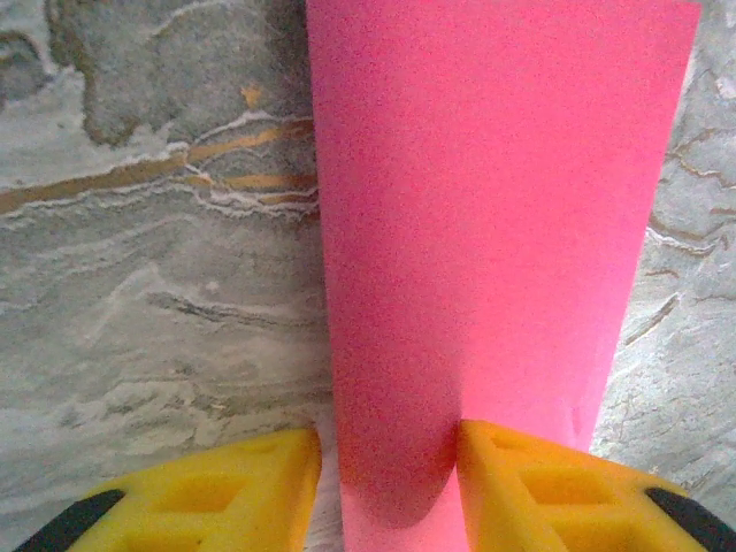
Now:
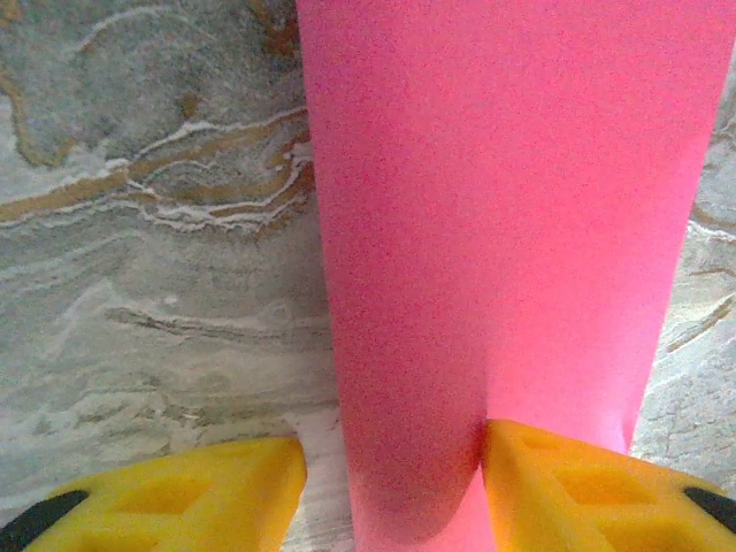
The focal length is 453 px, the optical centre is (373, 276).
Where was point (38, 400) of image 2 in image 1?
[68, 390]
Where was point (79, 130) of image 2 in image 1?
[146, 111]
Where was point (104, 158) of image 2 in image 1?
[165, 140]
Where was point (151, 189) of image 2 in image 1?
[206, 174]
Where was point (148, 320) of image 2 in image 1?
[189, 306]
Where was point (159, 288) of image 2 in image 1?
[202, 273]
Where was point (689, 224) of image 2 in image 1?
[647, 230]
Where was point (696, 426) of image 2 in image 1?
[643, 413]
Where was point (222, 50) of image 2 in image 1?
[286, 45]
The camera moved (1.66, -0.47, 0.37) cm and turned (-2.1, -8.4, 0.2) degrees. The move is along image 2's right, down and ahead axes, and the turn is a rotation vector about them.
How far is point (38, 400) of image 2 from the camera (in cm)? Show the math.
Same point in image 1: (68, 390)
Lens distortion: small
With the camera's turn undone = (68, 390) rotated by (2.1, 8.4, -0.2) degrees = (159, 365)
Shift in x = 159 - 38 = 121 px
Pixels from centre = 159 - 373 = -214 px
Depth = (focal length · move right - pixels from centre · move ahead) / shift = (453 · 1.66 - (-214) · 0.37) / 121 = (751.98 - (-79.18)) / 121 = 831.16 / 121 = 6.9 cm
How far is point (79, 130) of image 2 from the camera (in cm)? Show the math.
Same point in image 1: (146, 111)
Lens distortion: small
With the camera's turn undone = (146, 111) rotated by (2.1, 8.4, -0.2) degrees = (221, 103)
Shift in x = 221 - 79 = 142 px
Pixels from centre = 221 - 373 = -152 px
Depth = (focal length · move right - pixels from centre · move ahead) / shift = (453 · 1.66 - (-152) · 0.37) / 142 = (751.98 - (-56.24)) / 142 = 808.22 / 142 = 5.7 cm
